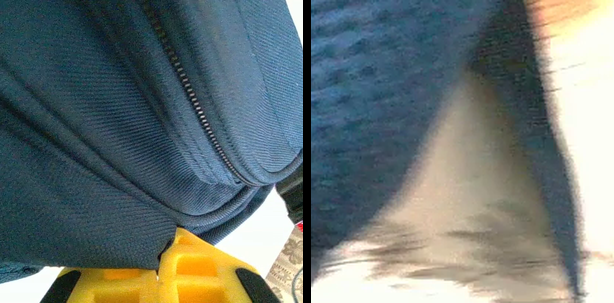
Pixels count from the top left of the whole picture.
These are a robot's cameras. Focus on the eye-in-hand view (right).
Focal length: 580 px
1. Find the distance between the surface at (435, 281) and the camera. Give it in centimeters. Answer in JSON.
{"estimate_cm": 15.1}
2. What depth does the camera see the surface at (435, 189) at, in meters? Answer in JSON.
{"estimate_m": 0.153}
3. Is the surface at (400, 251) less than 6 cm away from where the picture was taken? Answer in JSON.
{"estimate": false}
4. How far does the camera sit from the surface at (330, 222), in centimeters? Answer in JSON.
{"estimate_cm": 7.8}
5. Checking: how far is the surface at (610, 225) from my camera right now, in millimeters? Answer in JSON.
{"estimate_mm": 156}
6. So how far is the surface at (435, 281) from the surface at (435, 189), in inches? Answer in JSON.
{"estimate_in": 0.9}
